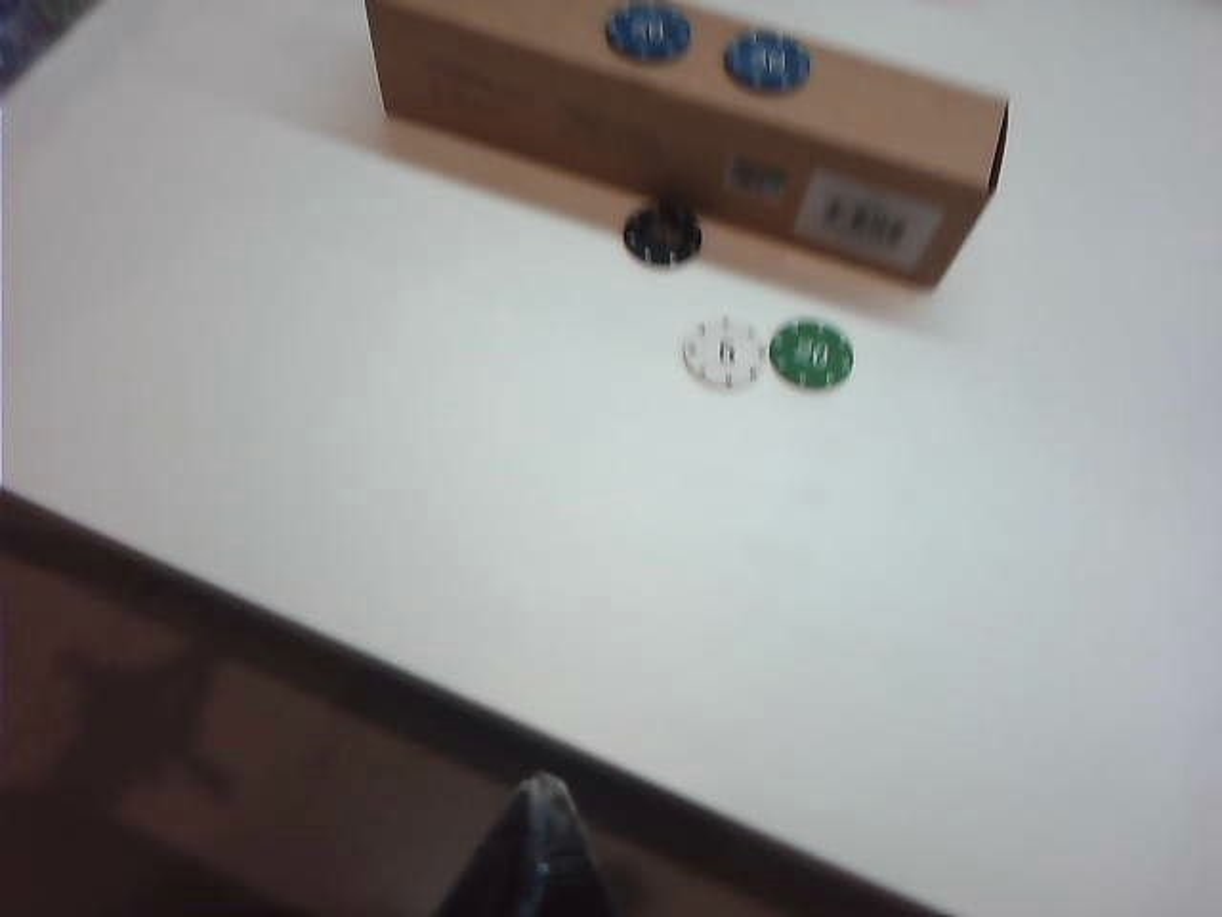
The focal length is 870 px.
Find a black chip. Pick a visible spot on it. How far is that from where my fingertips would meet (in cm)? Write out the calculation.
Where the fingertips would meet: at (540, 794), depth: about 9.6 cm
Black chip: at (663, 235), depth: about 42.7 cm
Forward = object depth - fingertip depth = 42.7 - 9.6 = 33.1 cm
Right of the fingertips: about 2.9 cm
Down from the fingertips: about -14.5 cm
Distance = sqrt(forward^2 + right^2 + down^2) = sqrt(33.1^2 + 2.9^2 + (-14.5)^2) = 36.3 cm
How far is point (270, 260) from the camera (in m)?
0.404
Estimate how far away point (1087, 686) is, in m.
0.337
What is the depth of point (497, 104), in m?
0.421
